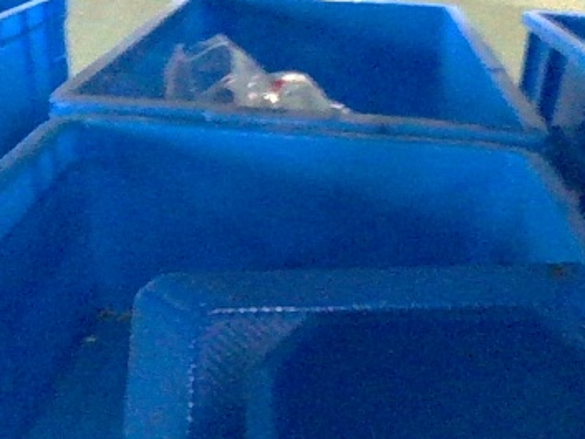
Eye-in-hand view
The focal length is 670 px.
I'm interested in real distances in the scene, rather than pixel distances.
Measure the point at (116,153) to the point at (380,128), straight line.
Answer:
Roughly 18.4 centimetres.
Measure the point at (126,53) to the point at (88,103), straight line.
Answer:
Roughly 14.0 centimetres.
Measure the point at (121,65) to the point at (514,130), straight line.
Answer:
Roughly 31.8 centimetres.
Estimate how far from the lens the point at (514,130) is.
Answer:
Roughly 47.4 centimetres.
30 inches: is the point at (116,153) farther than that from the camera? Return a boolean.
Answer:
False
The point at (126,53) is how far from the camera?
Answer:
Roughly 58.7 centimetres.
